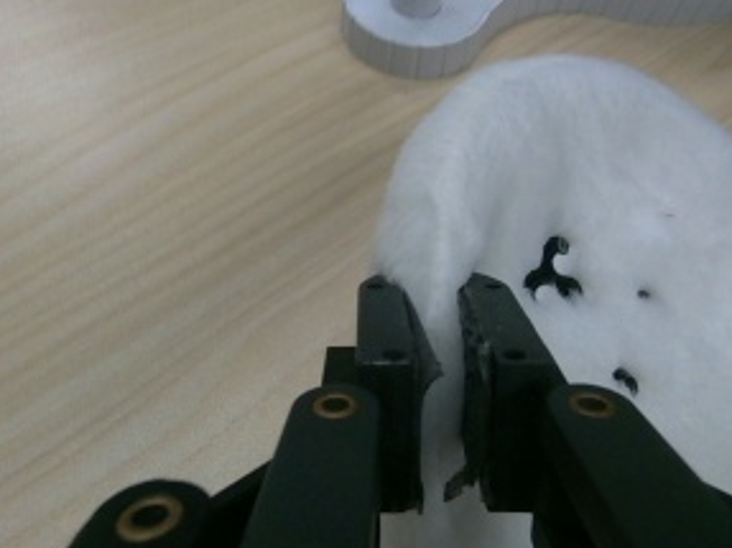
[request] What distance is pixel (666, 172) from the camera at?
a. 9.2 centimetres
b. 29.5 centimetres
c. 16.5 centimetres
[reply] c. 16.5 centimetres
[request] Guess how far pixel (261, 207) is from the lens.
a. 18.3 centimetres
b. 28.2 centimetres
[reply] a. 18.3 centimetres
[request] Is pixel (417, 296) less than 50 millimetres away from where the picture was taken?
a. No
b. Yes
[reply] a. No
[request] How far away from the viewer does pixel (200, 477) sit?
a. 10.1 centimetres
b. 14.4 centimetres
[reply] b. 14.4 centimetres
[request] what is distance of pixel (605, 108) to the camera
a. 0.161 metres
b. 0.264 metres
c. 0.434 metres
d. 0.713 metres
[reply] a. 0.161 metres
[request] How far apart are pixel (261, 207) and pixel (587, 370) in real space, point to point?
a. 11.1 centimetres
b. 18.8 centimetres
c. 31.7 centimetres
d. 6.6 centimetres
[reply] a. 11.1 centimetres
